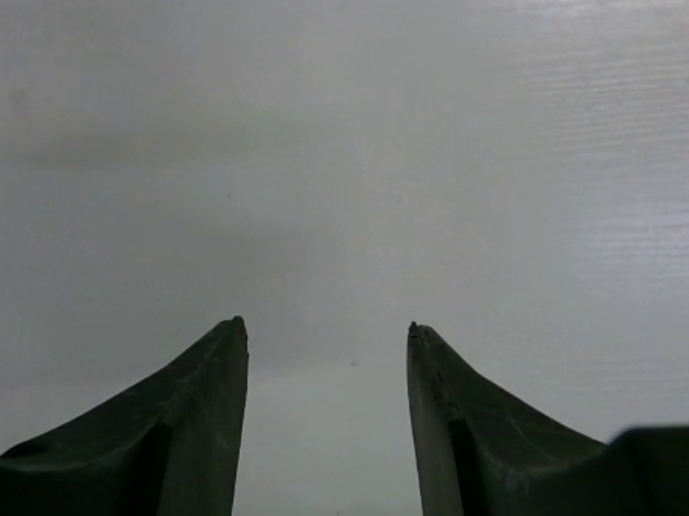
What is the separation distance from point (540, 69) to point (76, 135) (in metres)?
0.164

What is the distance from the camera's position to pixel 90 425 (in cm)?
8.5

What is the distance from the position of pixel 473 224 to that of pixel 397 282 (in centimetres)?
3.7

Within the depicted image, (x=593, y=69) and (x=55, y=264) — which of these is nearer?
(x=593, y=69)

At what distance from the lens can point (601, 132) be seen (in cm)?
20.8

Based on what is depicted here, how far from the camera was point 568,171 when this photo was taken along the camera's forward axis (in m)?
0.214

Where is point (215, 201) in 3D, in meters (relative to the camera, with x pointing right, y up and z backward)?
(-0.048, 0.021, -0.227)

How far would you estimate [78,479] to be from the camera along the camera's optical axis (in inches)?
2.25

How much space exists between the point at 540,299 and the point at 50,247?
191mm

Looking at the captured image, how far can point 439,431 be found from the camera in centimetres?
9.4

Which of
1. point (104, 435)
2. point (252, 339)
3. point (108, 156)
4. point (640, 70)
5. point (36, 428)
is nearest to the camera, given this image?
point (104, 435)

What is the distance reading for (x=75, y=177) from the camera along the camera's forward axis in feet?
0.744

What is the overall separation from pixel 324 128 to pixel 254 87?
2.7cm

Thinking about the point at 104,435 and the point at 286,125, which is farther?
the point at 286,125

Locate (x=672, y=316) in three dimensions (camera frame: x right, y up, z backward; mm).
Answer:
(128, -23, -232)

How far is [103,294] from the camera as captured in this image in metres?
0.246

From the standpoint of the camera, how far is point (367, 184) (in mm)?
221

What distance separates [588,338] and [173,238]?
0.167 metres

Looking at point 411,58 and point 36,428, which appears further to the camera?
point 36,428

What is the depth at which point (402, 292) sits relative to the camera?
0.237 m

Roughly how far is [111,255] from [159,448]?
0.173 metres

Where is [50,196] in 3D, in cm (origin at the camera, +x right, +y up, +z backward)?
(-11.0, 2.3, -23.0)

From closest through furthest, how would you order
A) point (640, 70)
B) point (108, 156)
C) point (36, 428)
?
point (640, 70)
point (108, 156)
point (36, 428)
